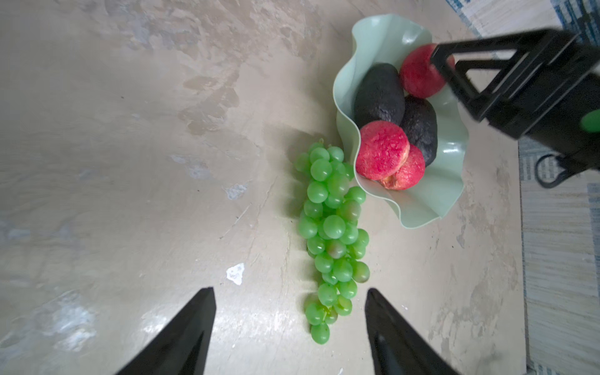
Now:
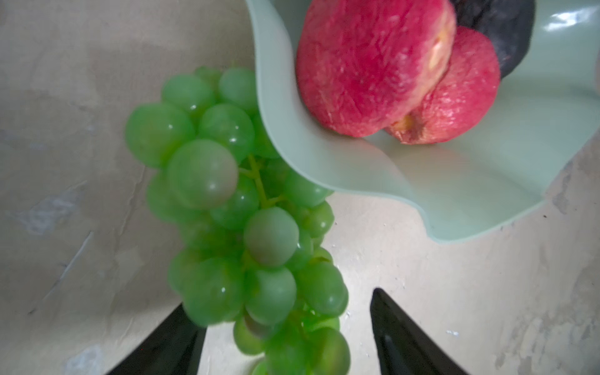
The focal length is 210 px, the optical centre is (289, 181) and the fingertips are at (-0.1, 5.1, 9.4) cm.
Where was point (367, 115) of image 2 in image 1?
[380, 171]
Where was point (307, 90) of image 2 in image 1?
[359, 158]
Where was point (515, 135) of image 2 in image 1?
[432, 191]
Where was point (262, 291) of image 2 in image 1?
[350, 230]
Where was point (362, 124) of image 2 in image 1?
[377, 174]
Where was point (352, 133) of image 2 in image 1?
[372, 177]
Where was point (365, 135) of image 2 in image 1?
[376, 179]
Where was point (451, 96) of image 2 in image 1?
[407, 170]
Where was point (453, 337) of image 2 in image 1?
[405, 310]
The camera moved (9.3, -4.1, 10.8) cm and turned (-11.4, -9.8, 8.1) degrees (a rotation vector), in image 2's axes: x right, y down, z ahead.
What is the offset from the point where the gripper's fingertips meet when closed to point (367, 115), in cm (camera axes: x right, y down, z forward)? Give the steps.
In image 1: (380, 171)
Lens distortion: small
With the camera's turn undone = (380, 171) rotated by (11.4, 9.8, -8.1) degrees = (425, 108)
Disparity in x = 425 - 367 = 58 px
Pixels from centre = 425 - 289 = 136 px
Depth = (focal length * move right - pixels from centre * move ahead) / disparity = (210 * 9.3 - 136 * 10.8) / 58 = (1953 - 1468.8) / 58 = 484.2 / 58 = 8.3 cm
Right of the camera: about 3.1 cm
Down from the camera: about -2.4 cm
From the fingertips = (right, down, depth) - fingertips = (3.1, -2.4, 8.3) - (-0.1, 5.1, 9.4) = (3.2, -7.5, -1.1) cm
Would the fingertips close on that exact spot? no
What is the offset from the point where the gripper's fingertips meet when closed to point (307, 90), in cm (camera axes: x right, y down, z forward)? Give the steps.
In image 1: (359, 158)
Lens distortion: small
With the camera's turn undone = (359, 158) rotated by (11.4, 9.8, -8.1) degrees = (399, 97)
Disparity in x = 399 - 307 = 92 px
Pixels from centre = 399 - 289 = 110 px
Depth = (focal length * move right - pixels from centre * move ahead) / disparity = (210 * 9.3 - 110 * 10.8) / 92 = (1953 - 1188) / 92 = 765 / 92 = 8.3 cm
Right of the camera: about 0.7 cm
Down from the camera: about -3.3 cm
From the fingertips = (right, down, depth) - fingertips = (0.7, -3.3, 8.3) - (-0.1, 5.1, 9.4) = (0.8, -8.4, -1.1) cm
Would the fingertips close on that exact spot? no
